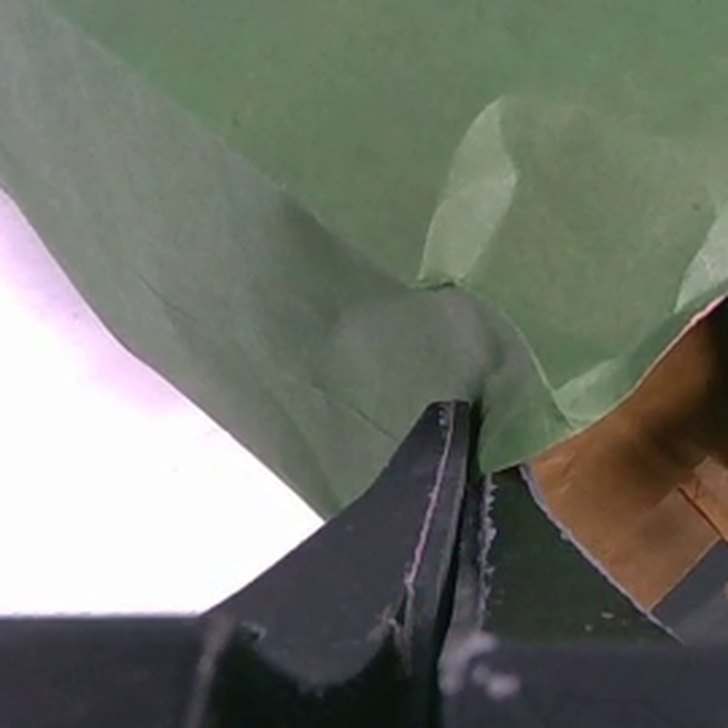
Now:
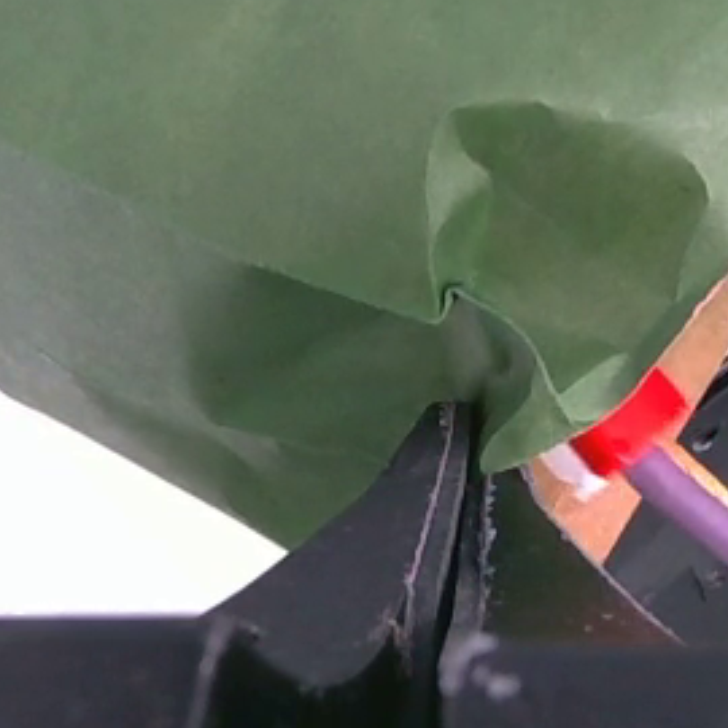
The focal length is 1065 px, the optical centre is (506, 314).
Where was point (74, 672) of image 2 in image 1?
on the gripper
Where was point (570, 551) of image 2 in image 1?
on the gripper
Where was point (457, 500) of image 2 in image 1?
on the gripper
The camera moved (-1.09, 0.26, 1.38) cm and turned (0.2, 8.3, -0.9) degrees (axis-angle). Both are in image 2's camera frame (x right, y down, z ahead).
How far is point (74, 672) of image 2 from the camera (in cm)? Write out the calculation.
In image 1: it moves with the camera, so can't triangulate
Estimated depth ≈ 3.2 cm
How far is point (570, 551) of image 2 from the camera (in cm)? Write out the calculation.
In image 1: it moves with the camera, so can't triangulate
Estimated depth ≈ 9.3 cm
